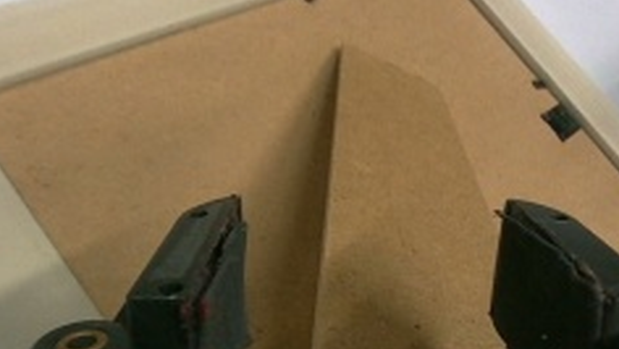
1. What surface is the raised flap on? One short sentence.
It is on a flat brown board, like the back of a picture frame.
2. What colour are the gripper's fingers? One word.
Black
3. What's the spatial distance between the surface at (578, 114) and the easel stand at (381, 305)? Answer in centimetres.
18.1 centimetres
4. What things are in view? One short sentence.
A brown board with a pale frame, a brown flap standing up from it, a small dark tab and two gripper fingers.
